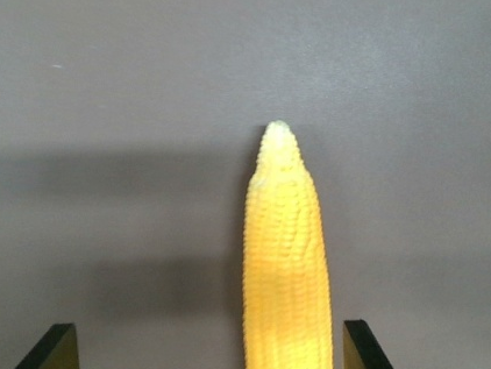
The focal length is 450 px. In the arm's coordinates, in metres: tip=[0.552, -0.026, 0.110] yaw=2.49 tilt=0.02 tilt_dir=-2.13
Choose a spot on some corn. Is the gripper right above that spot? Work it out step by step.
Corn: at (286, 276)
Spot straight below the gripper: (222, 246)
Offset right in the image ≈ 0.034 m
Offset up in the image ≈ -0.004 m
Image right, in the arm's axes = (cos(yaw), sin(yaw)) = (cos(2.49), sin(2.49)) = (-0.795, 0.606)
Image up, in the arm's axes = (-sin(yaw), cos(yaw)) = (-0.606, -0.795)
Move = offset right · image right + offset up · image up = 0.034 · (-0.795, 0.606) + (-0.004) · (-0.606, -0.795) = (-0.025, 0.024) m
New position = tip + move = (0.552, -0.026) + (-0.025, 0.024) = (0.527, -0.002) m
Length of the move = √((-0.025)² + 0.024²) = 0.035 m
Lined up (within 0.02 m)? 0.035 ≥ 0.02, so no
